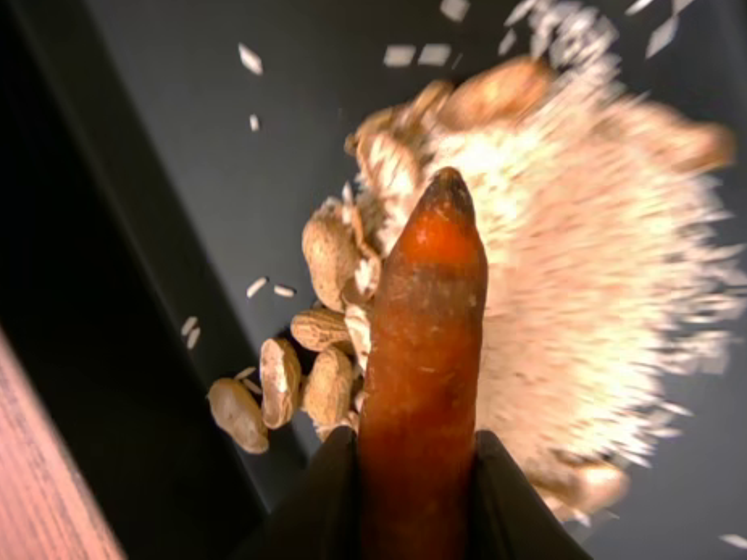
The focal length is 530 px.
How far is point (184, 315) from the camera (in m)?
0.15
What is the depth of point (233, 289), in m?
0.14
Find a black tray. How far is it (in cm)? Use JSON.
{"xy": [213, 186], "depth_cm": 14.0}
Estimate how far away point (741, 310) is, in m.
0.13
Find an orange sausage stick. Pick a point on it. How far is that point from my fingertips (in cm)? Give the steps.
Where the fingertips would meet: pixel (409, 456), depth ~ 9.5 cm
Orange sausage stick: pixel (429, 302), depth ~ 8.4 cm
Ahead = object depth - fingertip depth = 8.4 - 9.5 = -1.1 cm
Right of the fingertips ~ 0.3 cm
Down from the fingertips ~ -2.9 cm
Straight-line distance = sqrt(ahead**2 + right**2 + down**2) = sqrt((-1.1)**2 + 0.3**2 + (-2.9)**2) = 3.1 cm
